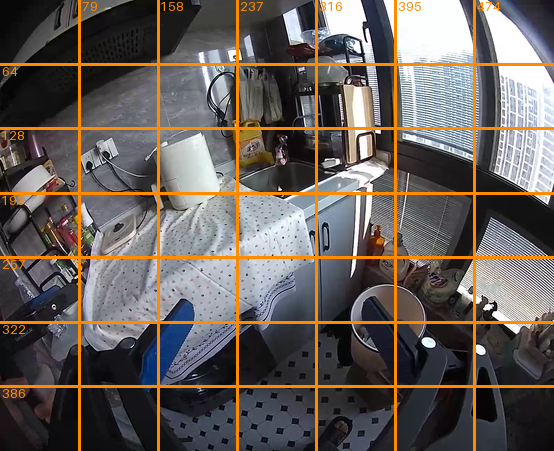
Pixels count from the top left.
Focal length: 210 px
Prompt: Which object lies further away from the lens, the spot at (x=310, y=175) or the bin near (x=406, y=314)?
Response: The spot at (x=310, y=175), I'd say.

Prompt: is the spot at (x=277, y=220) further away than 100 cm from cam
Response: nope

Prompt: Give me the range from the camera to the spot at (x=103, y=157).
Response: Roughly 60.6 cm from the viewpoint.

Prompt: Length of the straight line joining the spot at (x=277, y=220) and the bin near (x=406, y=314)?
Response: Approximately 51.1 cm.

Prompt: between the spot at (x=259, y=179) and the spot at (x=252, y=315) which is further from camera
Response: The spot at (x=259, y=179) is further.

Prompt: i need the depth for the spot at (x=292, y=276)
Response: Somewhere near 68.4 cm.

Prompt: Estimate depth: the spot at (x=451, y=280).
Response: Somewhere near 66.0 cm.

